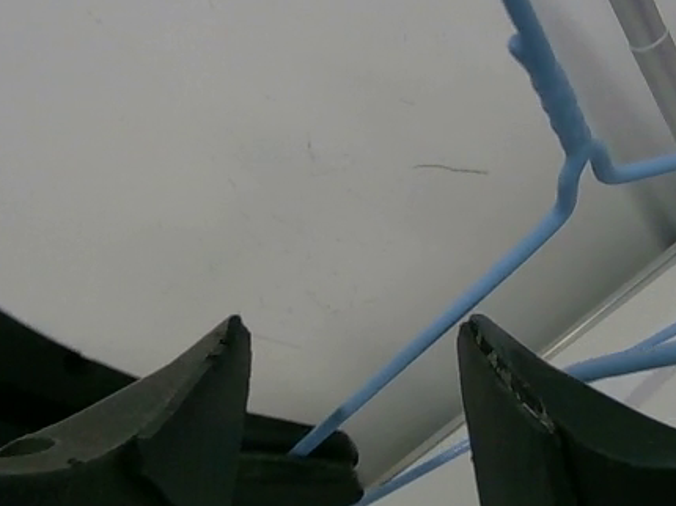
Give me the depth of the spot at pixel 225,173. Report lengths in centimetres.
53.5 centimetres.
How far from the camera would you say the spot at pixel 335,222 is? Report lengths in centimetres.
58.1 centimetres.
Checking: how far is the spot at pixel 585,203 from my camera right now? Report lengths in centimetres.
63.6 centimetres.
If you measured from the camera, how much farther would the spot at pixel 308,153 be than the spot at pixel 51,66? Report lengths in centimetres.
7.6 centimetres.
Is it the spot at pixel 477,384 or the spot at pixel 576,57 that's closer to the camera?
The spot at pixel 477,384.
